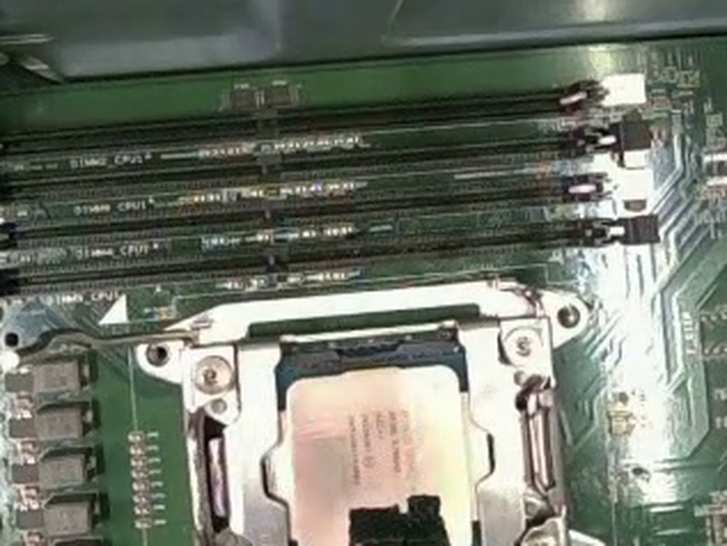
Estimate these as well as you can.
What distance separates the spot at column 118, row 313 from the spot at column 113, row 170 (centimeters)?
3.2 centimeters
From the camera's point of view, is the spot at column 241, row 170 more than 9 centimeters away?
yes
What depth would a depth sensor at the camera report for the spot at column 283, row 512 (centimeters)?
20.3 centimeters
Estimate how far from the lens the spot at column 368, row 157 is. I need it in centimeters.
20.7 centimeters
